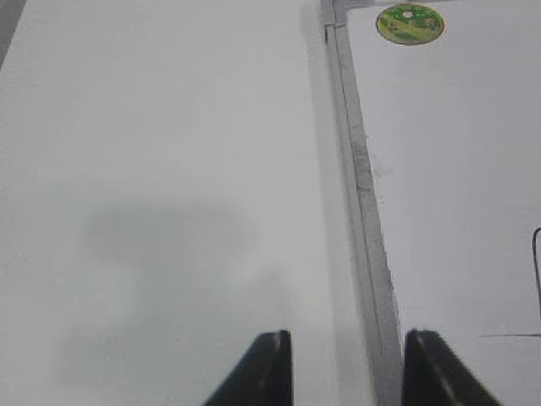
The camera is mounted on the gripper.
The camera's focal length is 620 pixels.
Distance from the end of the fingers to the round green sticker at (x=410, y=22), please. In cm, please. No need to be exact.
45

